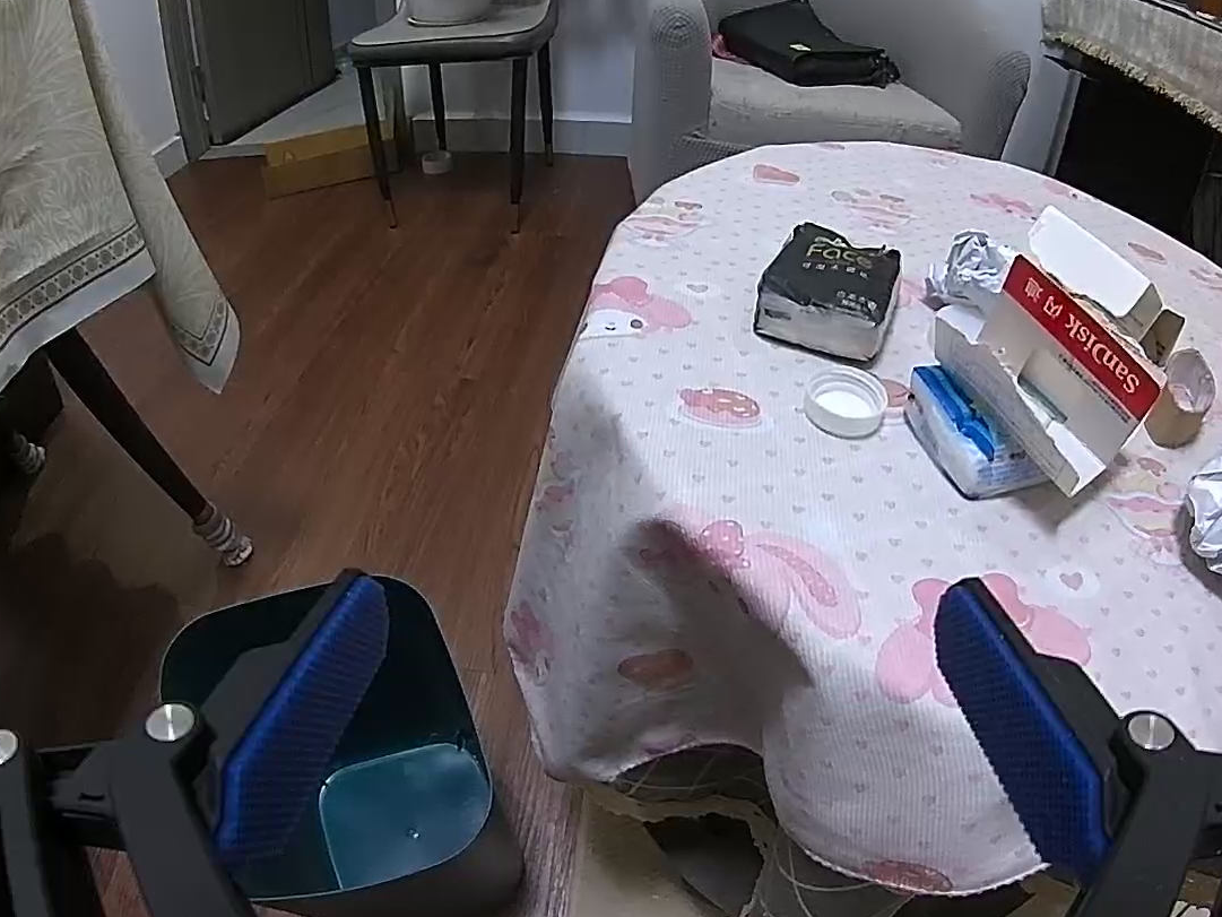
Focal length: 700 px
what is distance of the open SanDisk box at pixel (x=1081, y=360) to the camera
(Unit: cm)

Approx. 21.4 centimeters

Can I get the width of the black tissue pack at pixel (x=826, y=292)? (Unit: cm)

Approx. 5.8 centimeters

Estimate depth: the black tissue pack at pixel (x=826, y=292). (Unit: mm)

Approx. 277 millimeters

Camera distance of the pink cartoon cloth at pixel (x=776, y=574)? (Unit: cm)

Approx. 19.9 centimeters

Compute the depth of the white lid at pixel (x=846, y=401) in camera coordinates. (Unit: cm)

Approx. 25.7 centimeters

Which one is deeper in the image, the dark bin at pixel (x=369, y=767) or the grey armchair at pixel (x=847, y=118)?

The grey armchair

